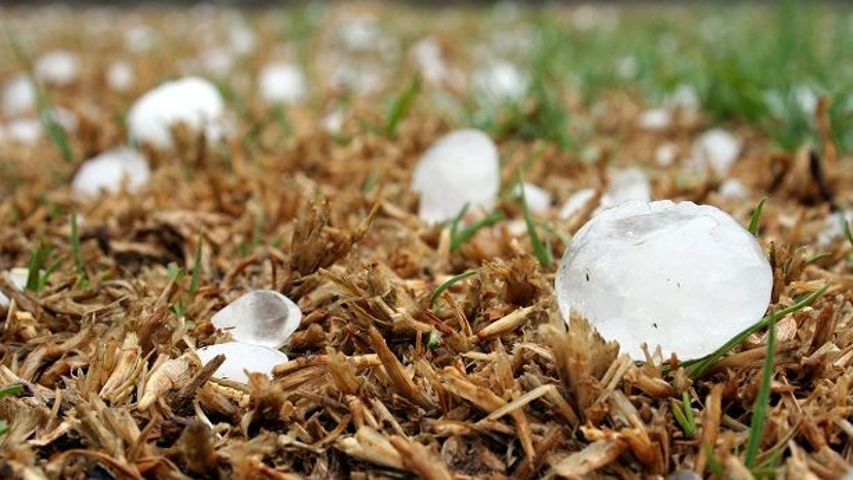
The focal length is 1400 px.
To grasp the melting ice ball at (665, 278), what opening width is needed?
Something like 3.9 cm.

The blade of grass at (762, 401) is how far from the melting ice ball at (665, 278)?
It's about 3.0 cm.

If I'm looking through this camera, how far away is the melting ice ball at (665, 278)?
25.5 cm or so.

